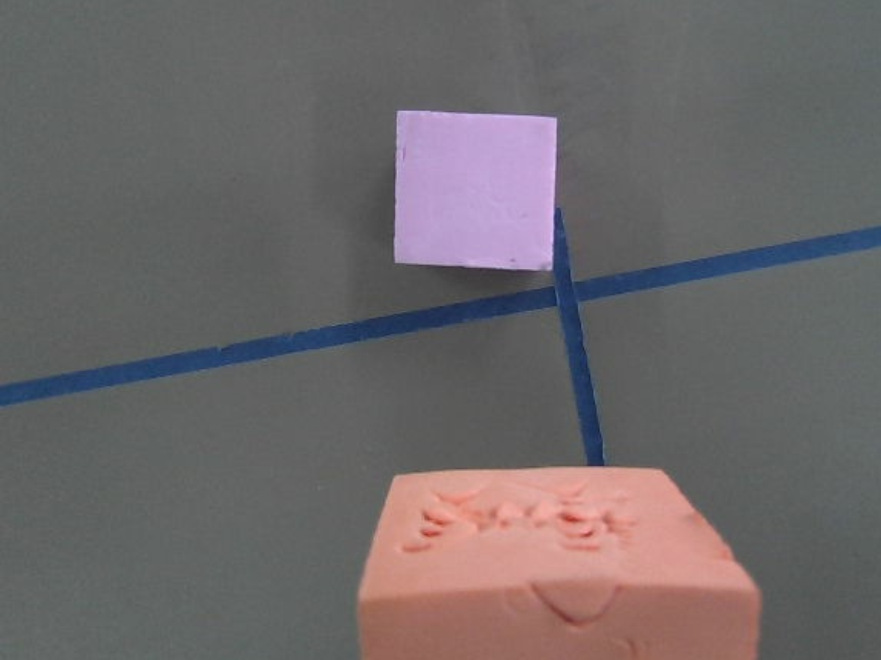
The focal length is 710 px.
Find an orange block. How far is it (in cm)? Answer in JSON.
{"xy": [531, 563], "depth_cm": 12.6}
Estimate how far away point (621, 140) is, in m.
0.336
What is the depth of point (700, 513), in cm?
35.1
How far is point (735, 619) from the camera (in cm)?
12.2
